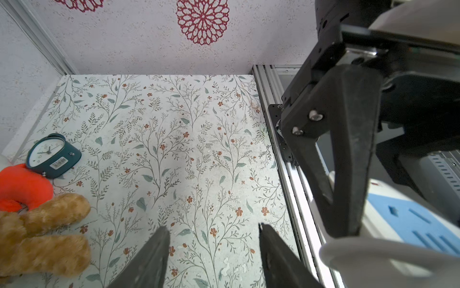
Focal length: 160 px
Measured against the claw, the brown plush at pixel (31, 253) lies left.
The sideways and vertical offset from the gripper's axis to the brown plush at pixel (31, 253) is 313 mm to the left and 189 mm down.
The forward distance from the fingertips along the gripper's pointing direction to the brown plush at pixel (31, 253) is 98 mm.
